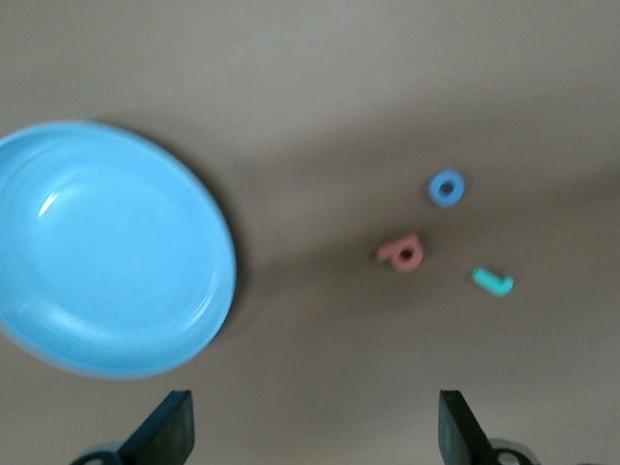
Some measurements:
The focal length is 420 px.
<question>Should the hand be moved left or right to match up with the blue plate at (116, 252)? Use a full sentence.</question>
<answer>Aligning the TCP with the blue plate at (116, 252) requires a shift to the left.</answer>
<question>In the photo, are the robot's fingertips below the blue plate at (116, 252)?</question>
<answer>Yes.</answer>
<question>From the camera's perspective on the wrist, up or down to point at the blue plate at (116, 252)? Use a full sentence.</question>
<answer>In the wrist camera image, pointing straight at the blue plate at (116, 252) requires the gripper to move up.</answer>
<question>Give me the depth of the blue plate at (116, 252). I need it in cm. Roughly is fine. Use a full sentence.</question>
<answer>From the lens, the blue plate at (116, 252) is about 32 cm away.</answer>
